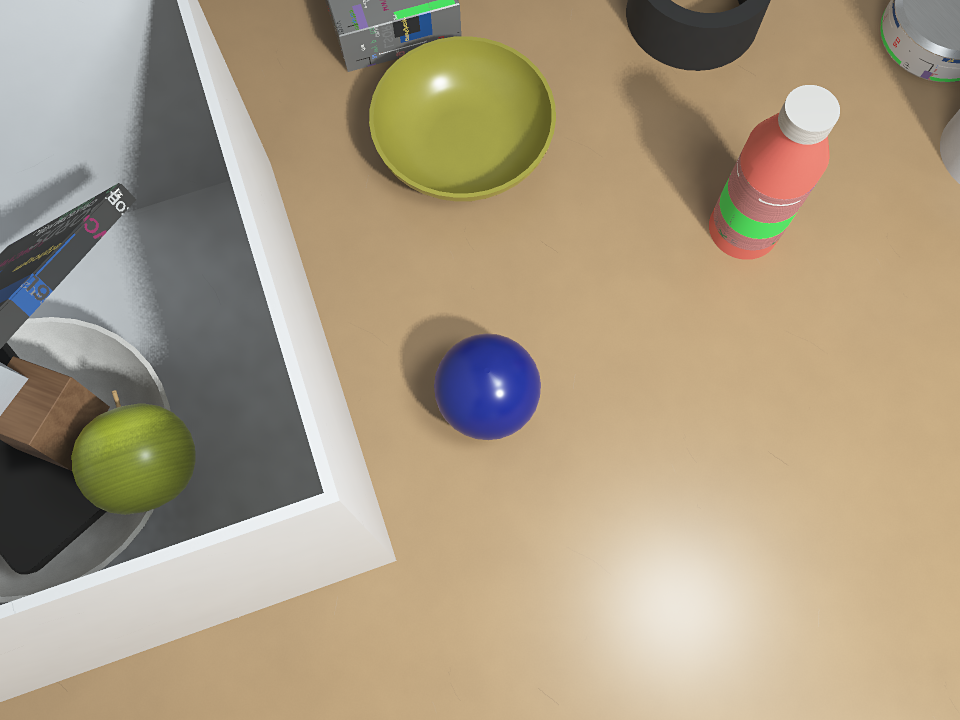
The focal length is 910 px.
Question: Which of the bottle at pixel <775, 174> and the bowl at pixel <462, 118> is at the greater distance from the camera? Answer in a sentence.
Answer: Of the bottle at pixel <775, 174> and the bowl at pixel <462, 118>, the one sitting further away is the bowl.

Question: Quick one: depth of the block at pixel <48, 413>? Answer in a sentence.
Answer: In this image, the depth of the block at pixel <48, 413> is roughly 48.8 centimetres.

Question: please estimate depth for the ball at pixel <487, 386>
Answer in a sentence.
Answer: The ball at pixel <487, 386> has a depth from the camera of 53.3 centimetres.

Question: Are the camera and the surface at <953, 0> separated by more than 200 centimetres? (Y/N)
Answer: N

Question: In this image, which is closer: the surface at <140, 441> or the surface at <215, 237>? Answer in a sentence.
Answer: Of the surface at <140, 441> and the surface at <215, 237>, the one in front from the camera's view is the surface at <140, 441>.

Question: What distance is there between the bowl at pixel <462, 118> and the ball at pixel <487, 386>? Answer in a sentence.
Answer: Between the bowl at pixel <462, 118> and the ball at pixel <487, 386>, the distance is 23.3 centimetres.

